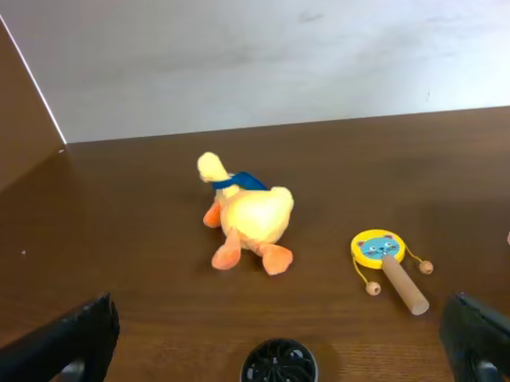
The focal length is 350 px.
What advance is still needed to bring the fingertips level with the rattle drum near column 387, row 261? A rough figure will do. Reply in plain English.
180 millimetres.
From fingertips to the duck near column 247, row 216, what's the distance? A rough figure will do. Reply in plain English.
Roughly 241 millimetres.
Determine whether the rattle drum near column 387, row 261 is positioned to the right of the gripper in the frame.
yep
